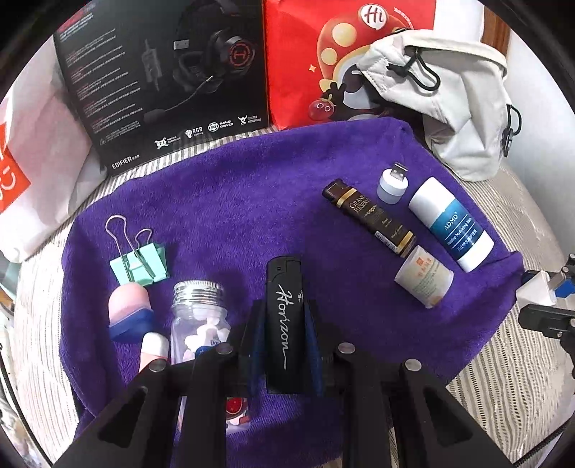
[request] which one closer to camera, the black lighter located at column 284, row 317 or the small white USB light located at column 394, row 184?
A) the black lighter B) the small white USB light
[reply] A) the black lighter
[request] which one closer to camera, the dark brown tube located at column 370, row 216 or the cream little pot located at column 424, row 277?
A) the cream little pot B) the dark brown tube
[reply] A) the cream little pot
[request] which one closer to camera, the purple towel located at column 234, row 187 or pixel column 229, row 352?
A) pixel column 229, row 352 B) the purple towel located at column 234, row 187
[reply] A) pixel column 229, row 352
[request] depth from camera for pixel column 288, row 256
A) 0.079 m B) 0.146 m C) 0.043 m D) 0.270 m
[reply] B) 0.146 m
